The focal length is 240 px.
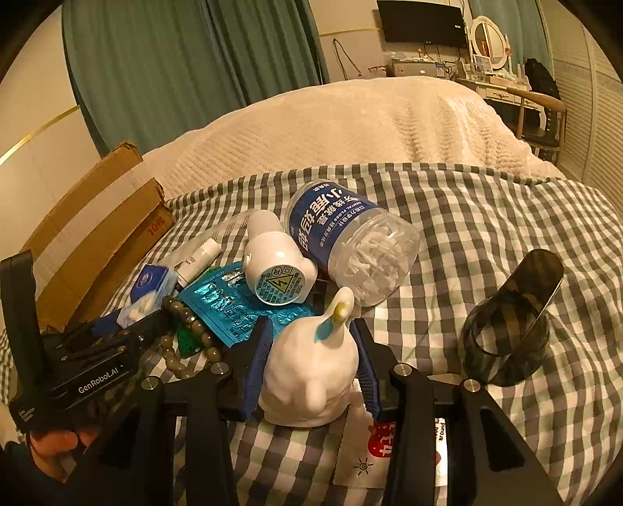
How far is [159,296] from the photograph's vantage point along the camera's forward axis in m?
0.176

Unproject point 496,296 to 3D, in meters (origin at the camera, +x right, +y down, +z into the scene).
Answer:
(0.087, 0.017, 0.088)

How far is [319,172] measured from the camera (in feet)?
0.831

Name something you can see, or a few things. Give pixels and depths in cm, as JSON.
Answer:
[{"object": "bottle", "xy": [350, 241], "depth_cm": 13.7}, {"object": "white toy", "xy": [311, 374], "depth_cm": 8.0}]

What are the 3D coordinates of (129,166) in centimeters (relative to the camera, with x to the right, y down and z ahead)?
(-23.4, -12.1, 22.3)

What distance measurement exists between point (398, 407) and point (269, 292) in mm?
109

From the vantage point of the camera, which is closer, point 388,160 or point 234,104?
point 388,160

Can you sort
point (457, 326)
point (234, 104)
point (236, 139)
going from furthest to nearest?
point (234, 104) → point (236, 139) → point (457, 326)

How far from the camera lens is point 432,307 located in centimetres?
14.6

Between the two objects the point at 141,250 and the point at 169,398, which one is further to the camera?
the point at 141,250

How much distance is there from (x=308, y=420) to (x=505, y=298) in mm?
110

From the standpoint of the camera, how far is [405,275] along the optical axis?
0.162m

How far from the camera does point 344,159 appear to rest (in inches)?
10.75

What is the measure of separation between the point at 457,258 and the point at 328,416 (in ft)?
0.438

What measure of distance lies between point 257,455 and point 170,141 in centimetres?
167.7

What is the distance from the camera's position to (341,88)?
1.296 ft

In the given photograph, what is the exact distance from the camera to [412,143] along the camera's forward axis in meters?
0.273

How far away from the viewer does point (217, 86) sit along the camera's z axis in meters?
1.589
